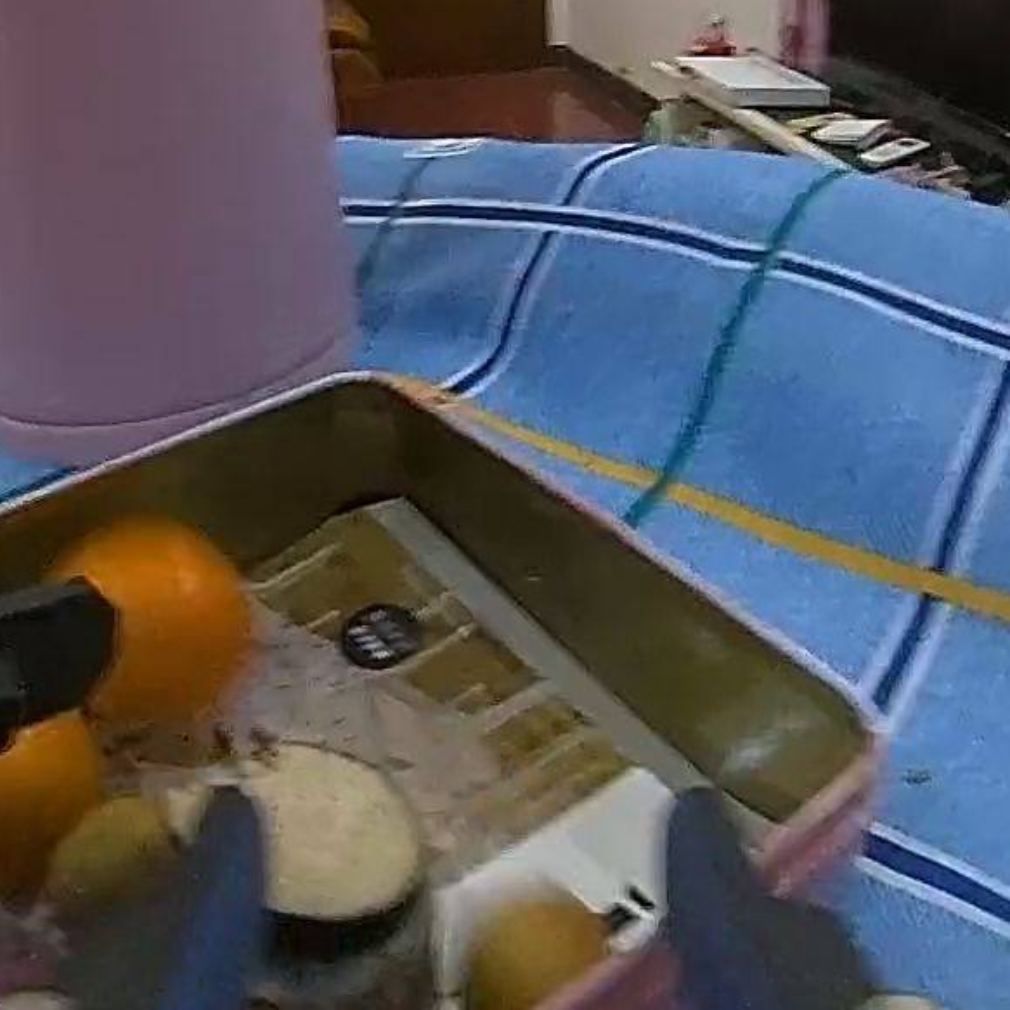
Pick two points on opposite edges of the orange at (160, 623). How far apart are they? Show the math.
True span: about 4.0 cm
Endpoints: (130, 520), (188, 719)
Span in the image = sqrt((188 - 130)^2 + (719 - 520)^2) = 207 px
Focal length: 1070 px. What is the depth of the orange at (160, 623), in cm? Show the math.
Depth = focal length * true span / span in the image = 1070 * 4.0 / 207 = 20.7 cm
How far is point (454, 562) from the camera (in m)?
0.241
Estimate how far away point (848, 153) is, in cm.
166.6
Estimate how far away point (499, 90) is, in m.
3.775
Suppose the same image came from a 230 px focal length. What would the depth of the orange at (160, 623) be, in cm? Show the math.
Depth = focal length * true span / span in the image = 230 * 4.0 / 207 = 4.4 cm
